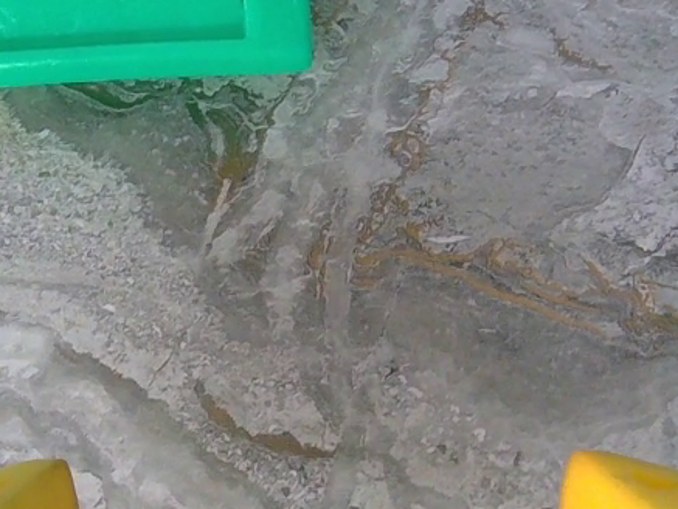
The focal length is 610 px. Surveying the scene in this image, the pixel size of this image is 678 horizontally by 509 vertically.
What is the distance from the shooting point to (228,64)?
149mm

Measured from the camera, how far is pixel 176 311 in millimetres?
163

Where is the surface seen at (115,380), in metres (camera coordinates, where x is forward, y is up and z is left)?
(0.160, -0.034, 0.060)

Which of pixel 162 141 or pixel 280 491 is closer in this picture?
pixel 280 491

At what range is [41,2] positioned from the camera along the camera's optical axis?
140 millimetres

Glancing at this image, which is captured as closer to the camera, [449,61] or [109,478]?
[109,478]

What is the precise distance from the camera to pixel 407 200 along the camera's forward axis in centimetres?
16.7

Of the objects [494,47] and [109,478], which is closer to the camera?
[109,478]

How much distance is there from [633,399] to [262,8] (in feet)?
0.429

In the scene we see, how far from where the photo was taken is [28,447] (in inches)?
6.17

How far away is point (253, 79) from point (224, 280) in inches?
2.37

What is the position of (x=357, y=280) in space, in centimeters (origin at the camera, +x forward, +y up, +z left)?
(16.3, -0.7, -0.5)

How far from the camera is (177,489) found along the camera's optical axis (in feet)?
0.502

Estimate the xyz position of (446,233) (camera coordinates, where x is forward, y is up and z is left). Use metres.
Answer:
(0.165, 0.006, -0.029)

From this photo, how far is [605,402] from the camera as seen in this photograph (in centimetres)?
15.3

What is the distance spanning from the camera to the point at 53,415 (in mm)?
159

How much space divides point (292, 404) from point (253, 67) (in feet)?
0.282

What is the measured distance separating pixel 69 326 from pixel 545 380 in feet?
0.418

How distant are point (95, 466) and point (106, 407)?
0.015 metres

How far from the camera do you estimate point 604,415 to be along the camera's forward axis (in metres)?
0.152

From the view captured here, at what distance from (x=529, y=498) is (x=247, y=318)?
8.4 centimetres
